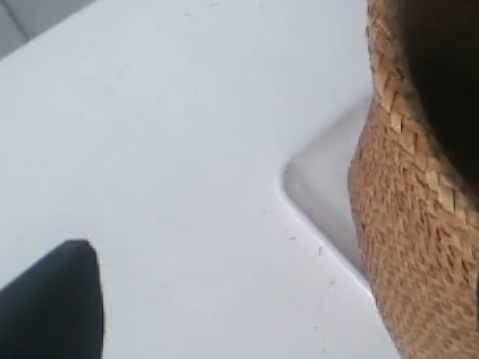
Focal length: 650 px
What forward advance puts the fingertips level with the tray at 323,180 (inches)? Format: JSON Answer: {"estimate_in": 13.8}
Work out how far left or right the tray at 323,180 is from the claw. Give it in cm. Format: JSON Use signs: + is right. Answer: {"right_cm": 3.1}
